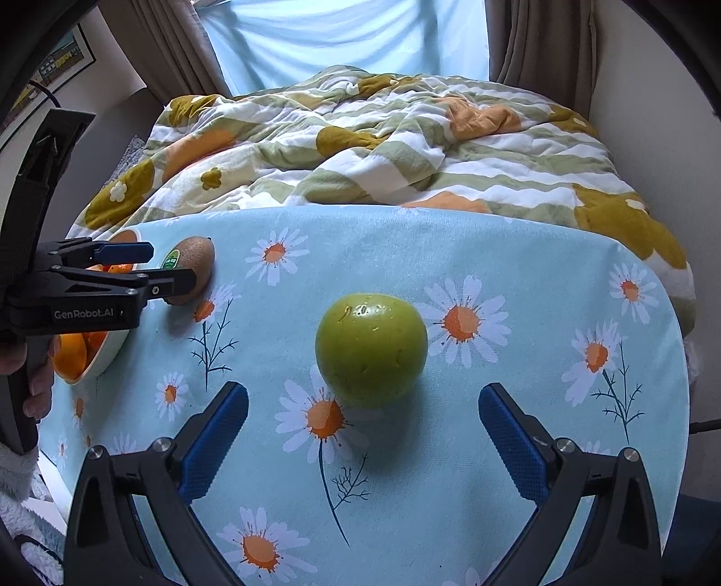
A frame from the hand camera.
* **point column 161, row 186 rearward offset from point column 305, row 290 (m):** 0.423
* **point column 360, row 231 vs point column 466, row 89 farther:** point column 466, row 89
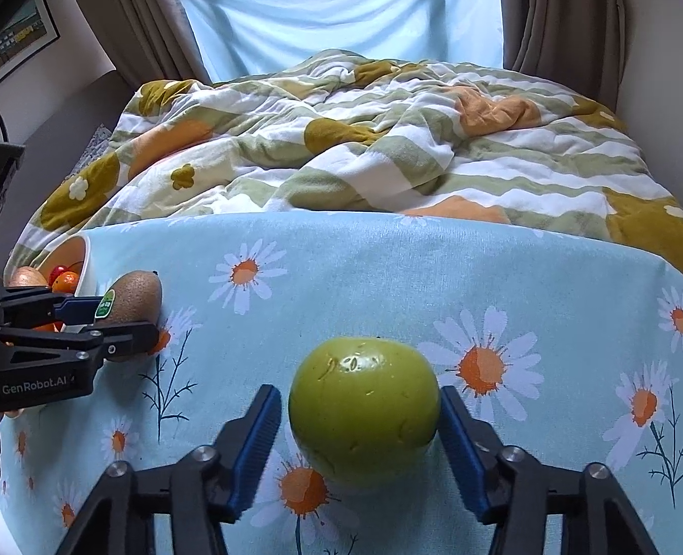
* **point column 158, row 173 rearward offset from point column 374, row 343 (m):** 0.537
* **point column 479, row 350 vs point column 476, row 540 farther:** point column 479, row 350
